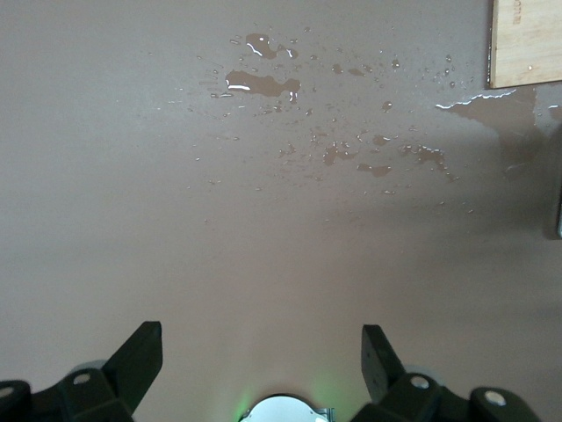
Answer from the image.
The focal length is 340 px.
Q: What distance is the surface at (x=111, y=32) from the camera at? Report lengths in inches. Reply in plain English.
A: Along the camera's viewing axis, the surface at (x=111, y=32) is 20.5 inches out.
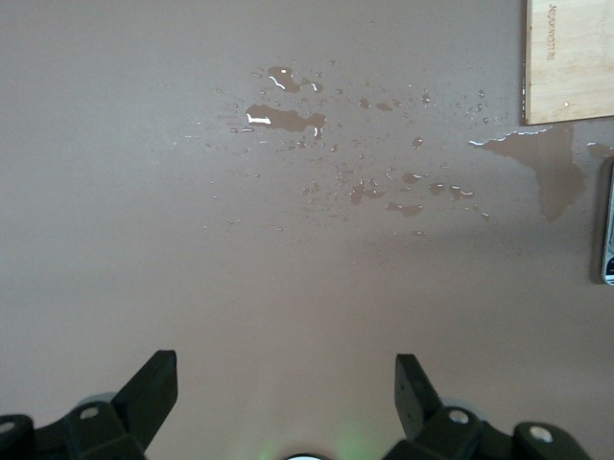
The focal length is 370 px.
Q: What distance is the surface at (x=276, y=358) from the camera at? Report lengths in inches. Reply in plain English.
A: Along the camera's viewing axis, the surface at (x=276, y=358) is 25.3 inches out.
